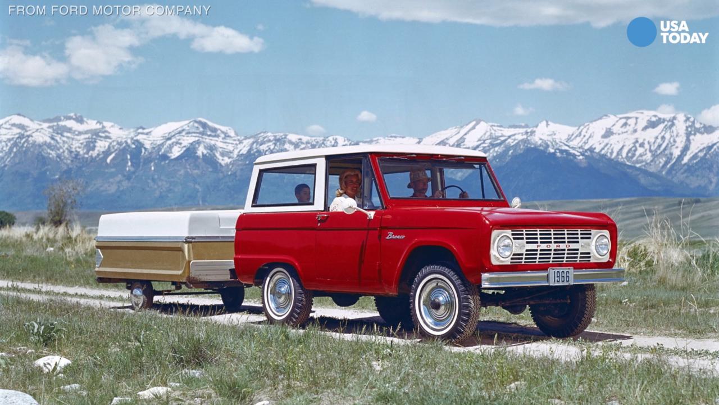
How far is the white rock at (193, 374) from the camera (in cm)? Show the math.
Edges: (180, 373), (203, 374)
True size ≈ 20.3 cm
Size in the image = √((203 − 180)² + (374 − 373)²) = 23 px
Focal length ≈ 960 px
Depth = focal length × true size / size in the image = 960 × 20.3 / 23 = 847.3 cm
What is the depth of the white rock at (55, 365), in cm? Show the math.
Edges: (34, 366), (71, 361)
True size ≈ 35.8 cm
Size in the image = √((71 − 34)² + (366 − 361)²) = 37 px
Depth = focal length × true size / size in the image = 960 × 35.8 / 37 = 928.9 cm
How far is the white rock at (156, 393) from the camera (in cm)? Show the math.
Edges: (137, 395), (171, 389)
True size ≈ 28.0 cm
Size in the image = √((171 − 137)² + (395 − 389)²) = 35 px
Depth = focal length × true size / size in the image = 960 × 28.0 / 35 = 768.0 cm
